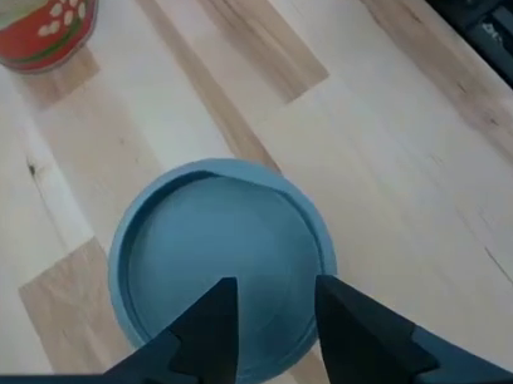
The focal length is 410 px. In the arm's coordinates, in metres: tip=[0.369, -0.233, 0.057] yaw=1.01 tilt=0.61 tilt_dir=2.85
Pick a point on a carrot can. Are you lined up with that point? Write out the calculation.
Carrot can: at (30, 26)
Going straight down, the gripper lands at: (279, 298)
Gap right in the image ≈ -0.106 m
Gap up in the image ≈ 0.119 m
Image right, in the arm's axes = (cos(yaw), sin(yaw)) = (cos(1.01), sin(1.01)) = (0.532, 0.847)
Image up, in the arm's axes = (-sin(yaw), cos(yaw)) = (-0.847, 0.532)
Move = gap right × image right + gap up × image up = -0.106 × (0.532, 0.847) + 0.119 × (-0.847, 0.532) = (-0.157, -0.026) m
Goal = tip + move = (0.369, -0.233) + (-0.157, -0.026) = (0.212, -0.259) m
Length of the move = √((-0.157)² + (-0.026)²) = 0.159 m
Lined up (within 0.02 m)? 0.159 ≥ 0.02, so no
